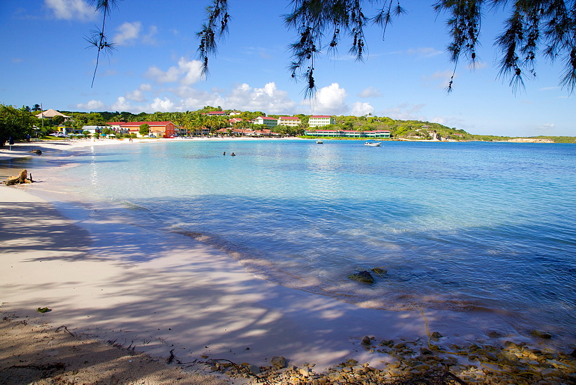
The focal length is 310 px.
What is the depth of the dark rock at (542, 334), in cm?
484.8
